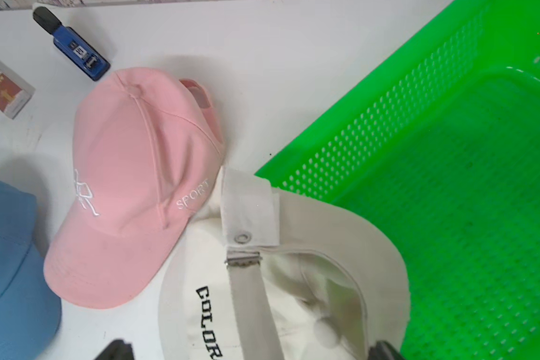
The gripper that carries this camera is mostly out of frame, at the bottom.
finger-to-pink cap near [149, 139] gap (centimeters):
26.2
